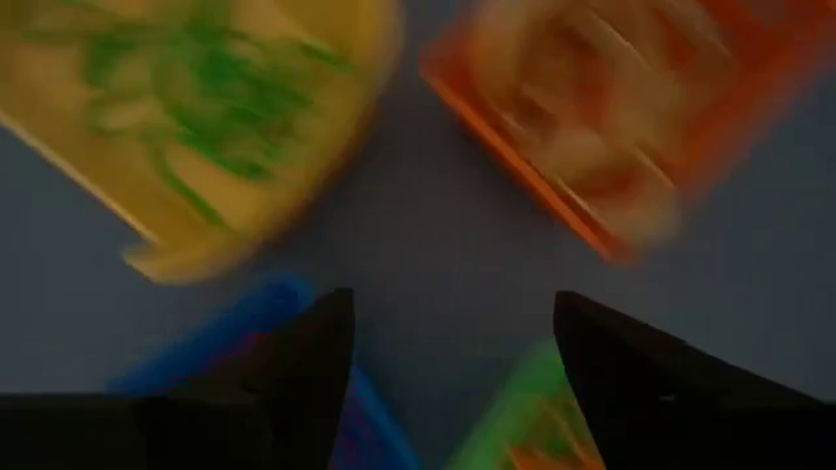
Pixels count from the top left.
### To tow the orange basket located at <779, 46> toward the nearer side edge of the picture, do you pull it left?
No.

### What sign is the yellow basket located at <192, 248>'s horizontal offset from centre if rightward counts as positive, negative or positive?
Negative.

